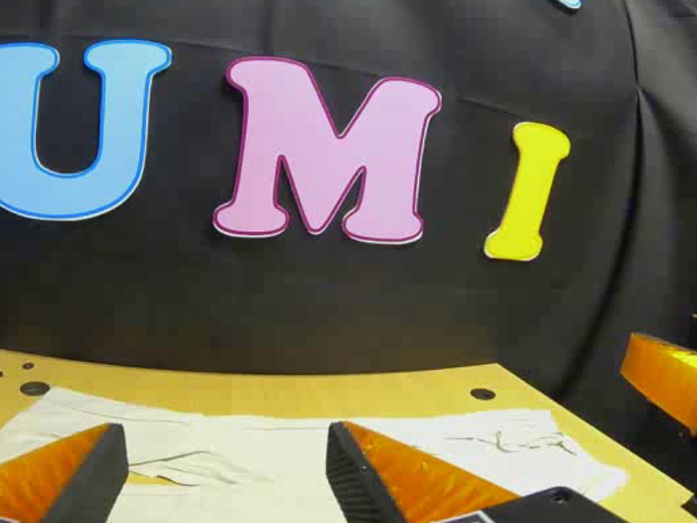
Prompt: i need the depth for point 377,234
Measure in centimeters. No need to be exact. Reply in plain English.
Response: From the lens, point 377,234 is about 69 cm away.

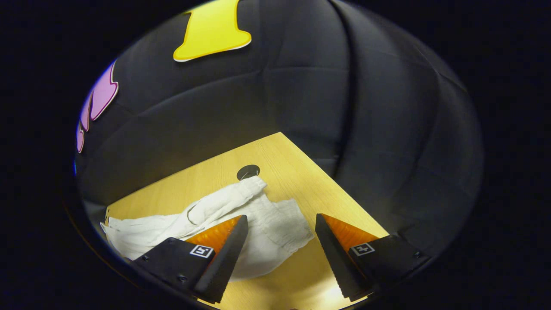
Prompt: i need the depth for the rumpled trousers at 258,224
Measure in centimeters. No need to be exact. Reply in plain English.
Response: From the lens, the rumpled trousers at 258,224 is about 17 cm away.

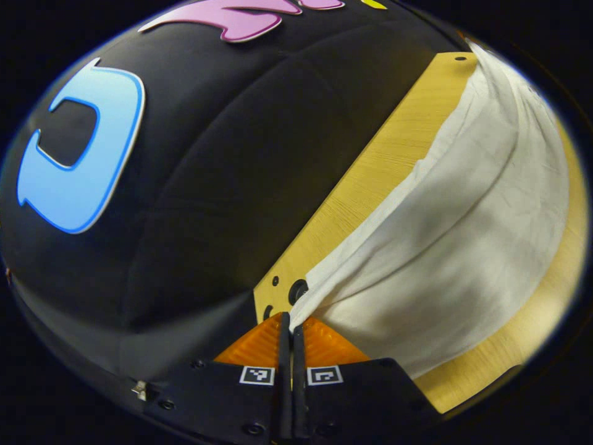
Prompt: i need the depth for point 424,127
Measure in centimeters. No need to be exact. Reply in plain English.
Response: From the lens, point 424,127 is about 26 cm away.

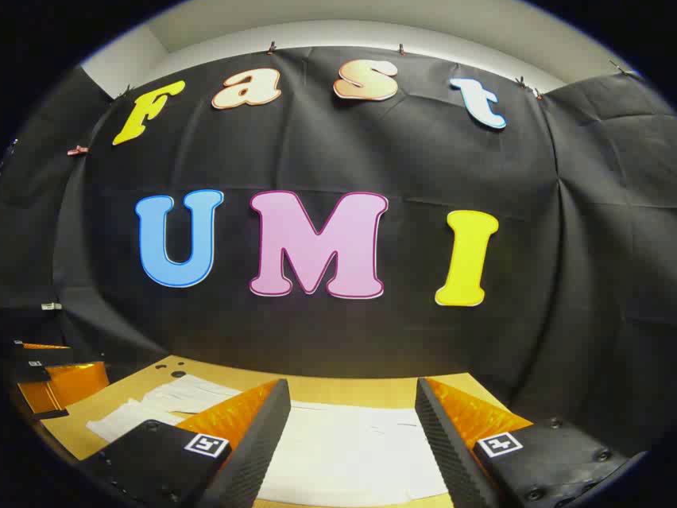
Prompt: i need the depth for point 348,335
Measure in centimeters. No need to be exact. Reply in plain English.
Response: From the lens, point 348,335 is about 67 cm away.

